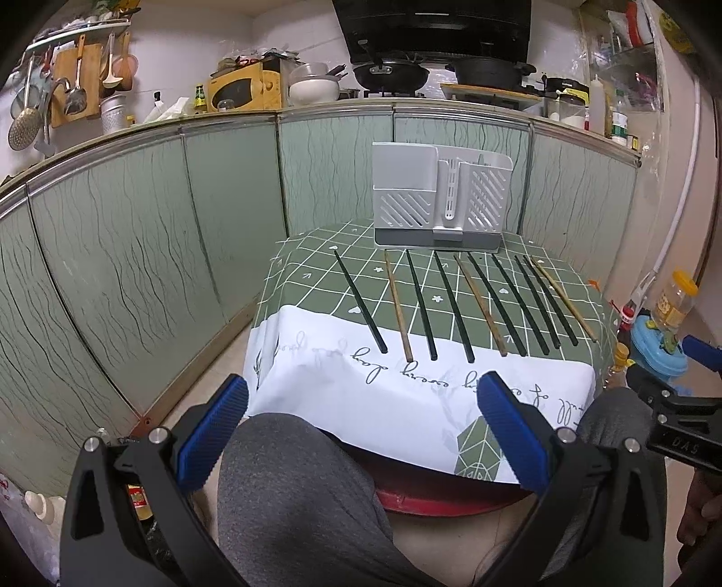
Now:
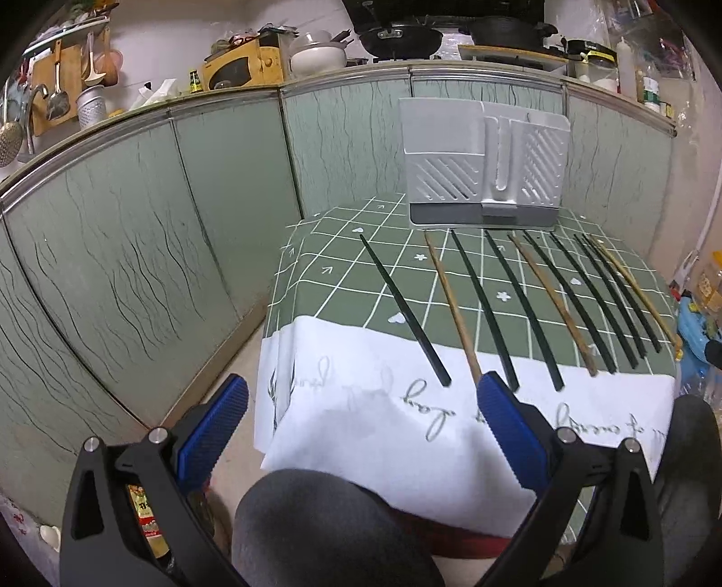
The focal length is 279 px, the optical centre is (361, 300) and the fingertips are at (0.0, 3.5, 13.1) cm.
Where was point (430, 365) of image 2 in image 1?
[374, 339]
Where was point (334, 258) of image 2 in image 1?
[313, 267]
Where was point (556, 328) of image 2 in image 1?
[476, 322]
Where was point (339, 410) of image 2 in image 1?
[308, 365]
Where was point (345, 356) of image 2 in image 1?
[316, 332]
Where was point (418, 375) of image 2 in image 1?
[365, 345]
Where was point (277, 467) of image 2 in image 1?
[258, 412]
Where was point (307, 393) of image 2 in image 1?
[287, 354]
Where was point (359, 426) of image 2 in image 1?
[322, 376]
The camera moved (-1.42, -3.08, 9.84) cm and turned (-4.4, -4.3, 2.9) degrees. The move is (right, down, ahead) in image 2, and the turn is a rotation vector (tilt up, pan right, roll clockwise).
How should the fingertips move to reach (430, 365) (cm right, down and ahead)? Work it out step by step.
In image 1: (374, 339)
Lens distortion: small
With the camera's turn undone = (374, 339) rotated by (4.4, 4.3, -2.9) degrees = (396, 316)
Parallax in y = 316 − 365 = -49 px
Pixels from centre = 316 − 300 = 16 px
Depth = (focal length × move down − pixels from centre × move ahead) ÷ parallax = (279 × (-3.08) − 16 × 9.84) ÷ (-49) = (-859.32 − 157.44) ÷ (-49) = -1016.76 ÷ (-49) = 20.8 cm
Right of the camera ≈ 5.3 cm
Down from the camera ≈ 5.0 cm
From the fingertips = (right, down, depth) − fingertips = (5.3, 5.0, 20.8) − (0.0, 3.5, 13.1) = (5.3, 1.5, 7.7) cm
Between the fingers? no
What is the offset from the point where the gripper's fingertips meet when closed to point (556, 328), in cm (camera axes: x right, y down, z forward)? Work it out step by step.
In image 1: (476, 322)
Lens distortion: too large to triangulate
Depth by eye ≈ 21.0 cm
Right of the camera ≈ 17.9 cm
Down from the camera ≈ 2.5 cm
From the fingertips = (right, down, depth) − fingertips = (17.9, 2.5, 21.0) − (0.0, 3.5, 13.1) = (17.9, -1.0, 7.9) cm
Between the fingers? no
